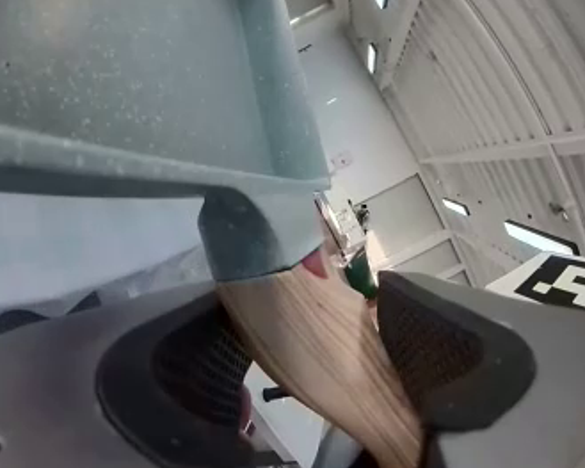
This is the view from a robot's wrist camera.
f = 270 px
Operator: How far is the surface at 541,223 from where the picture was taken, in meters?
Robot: 2.276 m
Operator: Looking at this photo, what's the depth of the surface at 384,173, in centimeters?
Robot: 545.6 cm
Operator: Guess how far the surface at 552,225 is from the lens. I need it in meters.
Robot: 2.097 m
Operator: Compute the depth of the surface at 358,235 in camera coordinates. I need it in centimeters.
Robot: 586.1 cm
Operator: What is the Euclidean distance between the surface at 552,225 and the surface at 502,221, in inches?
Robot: 46.9 in
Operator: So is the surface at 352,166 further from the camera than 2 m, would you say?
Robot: Yes
